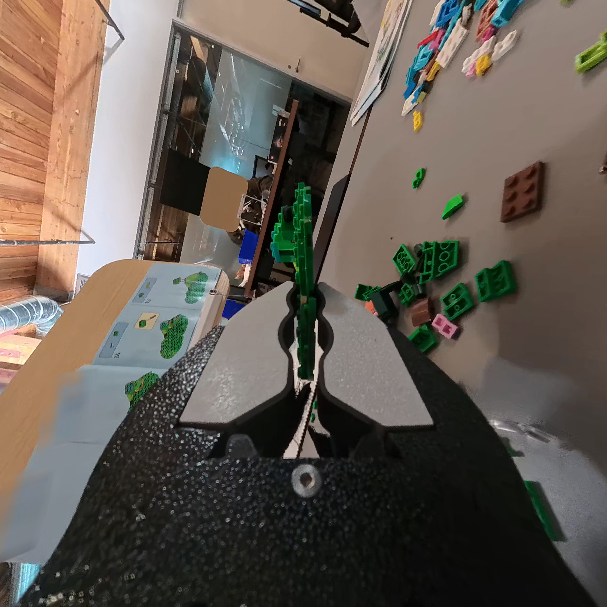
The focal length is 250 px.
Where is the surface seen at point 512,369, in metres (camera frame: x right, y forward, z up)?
(0.091, 0.111, -0.029)

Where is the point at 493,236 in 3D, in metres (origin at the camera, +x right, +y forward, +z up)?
(0.102, 0.136, 0.036)

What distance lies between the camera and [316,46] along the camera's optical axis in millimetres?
3372

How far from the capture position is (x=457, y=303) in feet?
0.471

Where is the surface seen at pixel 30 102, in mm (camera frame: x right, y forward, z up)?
(-2861, 2672, 2108)

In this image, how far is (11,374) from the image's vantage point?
235.7 centimetres

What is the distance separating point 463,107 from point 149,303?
1.459 ft

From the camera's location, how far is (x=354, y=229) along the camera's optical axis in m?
0.343

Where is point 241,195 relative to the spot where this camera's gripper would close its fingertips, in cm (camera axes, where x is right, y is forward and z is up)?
(-38.8, 145.3, 66.8)

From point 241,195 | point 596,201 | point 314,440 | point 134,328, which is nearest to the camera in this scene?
point 596,201

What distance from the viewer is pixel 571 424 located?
0.088 metres

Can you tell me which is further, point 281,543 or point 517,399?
point 517,399

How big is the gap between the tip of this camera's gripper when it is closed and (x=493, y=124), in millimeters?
154

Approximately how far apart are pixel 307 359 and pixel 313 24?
484.3cm

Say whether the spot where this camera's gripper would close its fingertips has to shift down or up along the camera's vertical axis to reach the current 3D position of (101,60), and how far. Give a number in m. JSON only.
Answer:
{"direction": "up", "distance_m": 2.775}

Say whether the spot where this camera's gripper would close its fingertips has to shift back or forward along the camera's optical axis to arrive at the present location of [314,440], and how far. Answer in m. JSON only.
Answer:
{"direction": "forward", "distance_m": 0.140}

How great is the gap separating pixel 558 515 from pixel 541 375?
46 mm

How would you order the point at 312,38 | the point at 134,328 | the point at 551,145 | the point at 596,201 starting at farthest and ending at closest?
1. the point at 312,38
2. the point at 134,328
3. the point at 551,145
4. the point at 596,201

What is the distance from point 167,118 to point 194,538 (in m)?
4.435

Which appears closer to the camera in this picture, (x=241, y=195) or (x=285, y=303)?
(x=285, y=303)

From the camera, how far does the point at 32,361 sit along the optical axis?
34.0 cm

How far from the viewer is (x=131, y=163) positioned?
3271 mm

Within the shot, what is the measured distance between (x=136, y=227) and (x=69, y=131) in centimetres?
120.1

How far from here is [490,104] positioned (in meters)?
0.163

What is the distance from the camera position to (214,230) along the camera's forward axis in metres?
3.607

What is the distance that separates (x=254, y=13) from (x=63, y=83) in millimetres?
2415

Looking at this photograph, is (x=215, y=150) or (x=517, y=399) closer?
(x=517, y=399)
